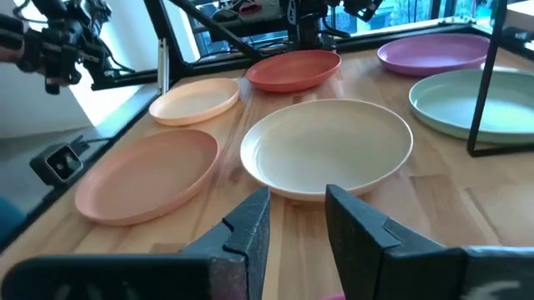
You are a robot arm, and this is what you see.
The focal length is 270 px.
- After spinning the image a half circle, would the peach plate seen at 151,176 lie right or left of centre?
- Right.
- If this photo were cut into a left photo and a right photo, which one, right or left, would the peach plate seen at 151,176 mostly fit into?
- Left.
